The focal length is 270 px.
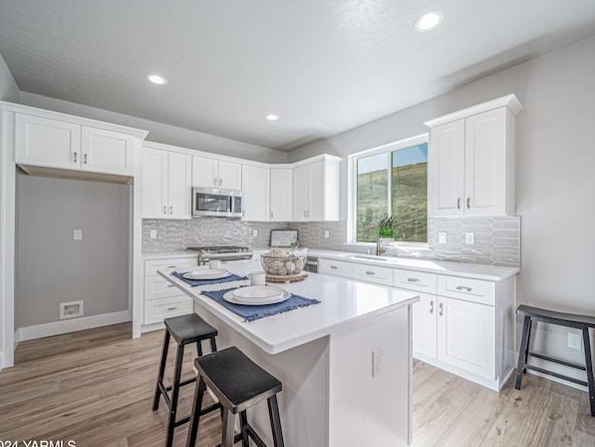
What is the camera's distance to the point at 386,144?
11.9 ft

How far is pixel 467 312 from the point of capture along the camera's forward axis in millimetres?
2247

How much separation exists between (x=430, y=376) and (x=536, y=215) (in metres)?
1.69

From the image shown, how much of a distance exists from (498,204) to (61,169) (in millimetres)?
4192

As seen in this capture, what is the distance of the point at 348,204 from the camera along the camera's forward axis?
418cm

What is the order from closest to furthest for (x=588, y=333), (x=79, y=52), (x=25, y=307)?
(x=588, y=333)
(x=79, y=52)
(x=25, y=307)

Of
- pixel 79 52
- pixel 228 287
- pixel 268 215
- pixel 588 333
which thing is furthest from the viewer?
pixel 268 215

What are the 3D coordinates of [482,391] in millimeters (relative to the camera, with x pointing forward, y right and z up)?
(2112, 1461, -1326)

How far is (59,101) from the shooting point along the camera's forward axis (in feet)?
10.6

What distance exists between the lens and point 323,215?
4.12 meters

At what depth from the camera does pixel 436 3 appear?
1814 mm

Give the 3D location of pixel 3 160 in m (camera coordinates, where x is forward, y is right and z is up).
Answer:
(2.40, -2.60, 0.56)

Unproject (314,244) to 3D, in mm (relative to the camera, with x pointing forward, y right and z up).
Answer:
(4744, 296, -382)

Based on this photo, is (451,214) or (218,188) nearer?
(451,214)

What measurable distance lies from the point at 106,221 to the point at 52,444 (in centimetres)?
257

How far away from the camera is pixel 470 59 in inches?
95.1

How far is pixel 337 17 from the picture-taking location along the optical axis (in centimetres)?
195

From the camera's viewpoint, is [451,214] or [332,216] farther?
[332,216]

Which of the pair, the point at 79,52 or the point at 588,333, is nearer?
the point at 588,333

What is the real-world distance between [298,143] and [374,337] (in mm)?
4129

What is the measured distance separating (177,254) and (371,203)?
109 inches

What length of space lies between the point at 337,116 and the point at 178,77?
1.95 meters

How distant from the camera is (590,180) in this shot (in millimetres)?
2141
